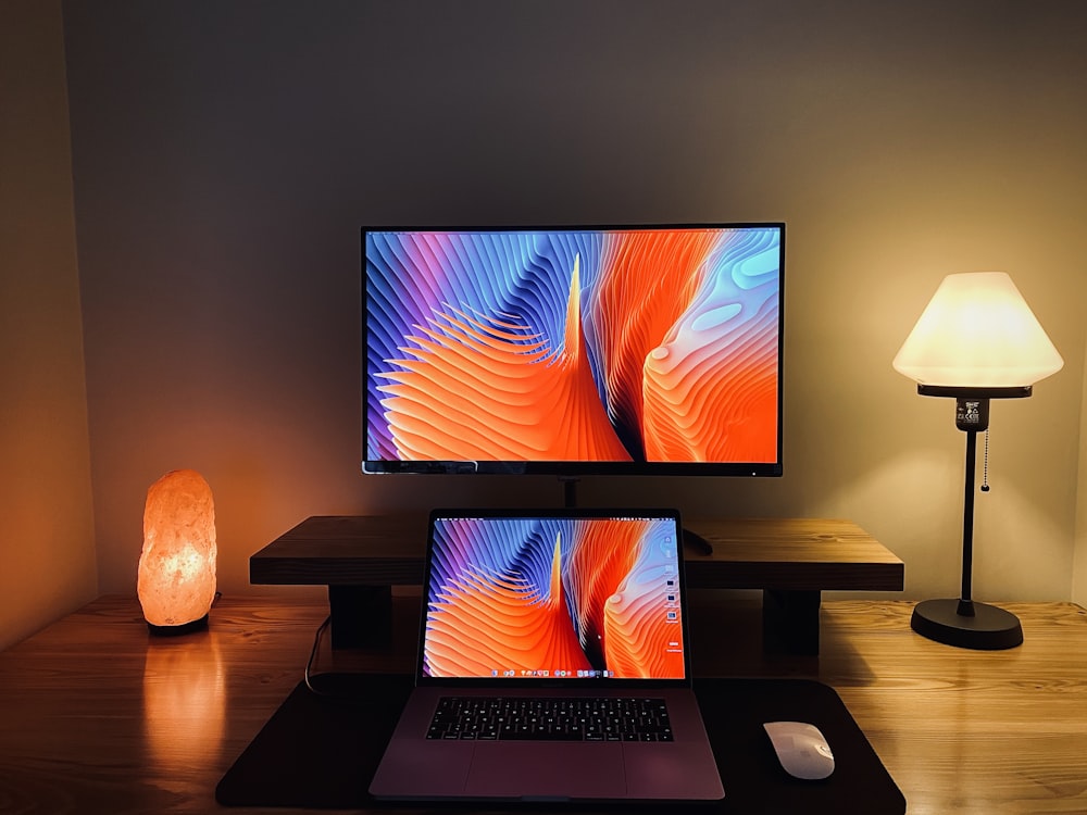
Operator: The computer monitor — how long is it in metres? Return JSON.
Robot: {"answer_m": 0.52}
Operator: What does the laptop measure across in metres? Return JSON.
Robot: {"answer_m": 0.39}
Operator: closer to camera: the laptop or the himalayan salt lamp located at (177, 554)? Return JSON.
Robot: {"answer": "laptop"}
